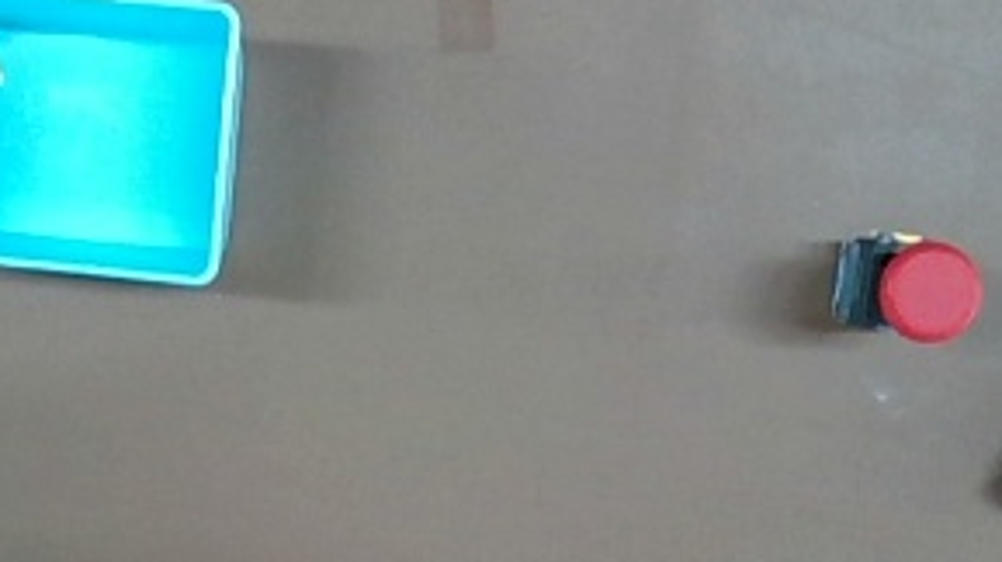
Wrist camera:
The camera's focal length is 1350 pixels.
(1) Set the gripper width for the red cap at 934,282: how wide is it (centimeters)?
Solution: 3.9 centimeters
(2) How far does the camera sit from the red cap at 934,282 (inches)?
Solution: 19.9 inches
